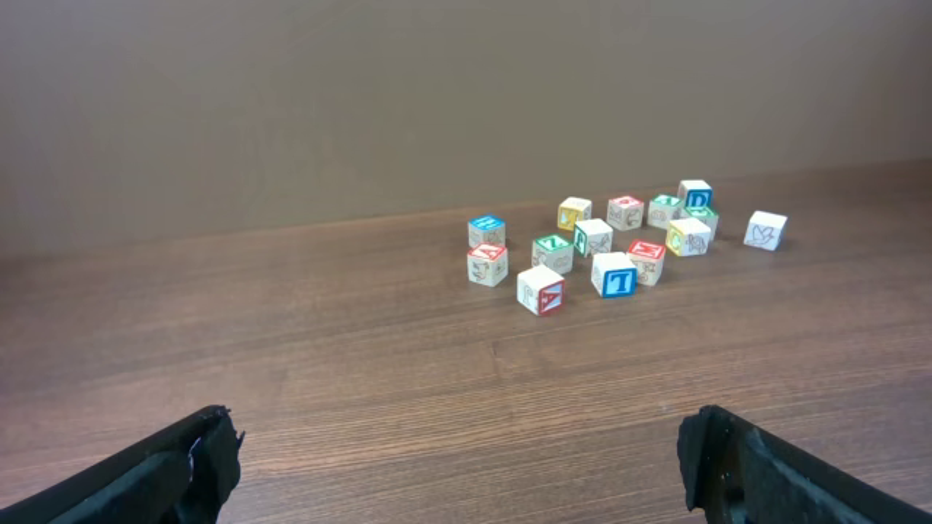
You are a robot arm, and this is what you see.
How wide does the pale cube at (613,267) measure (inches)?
1.6in.
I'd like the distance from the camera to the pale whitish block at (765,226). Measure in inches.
19.1in.
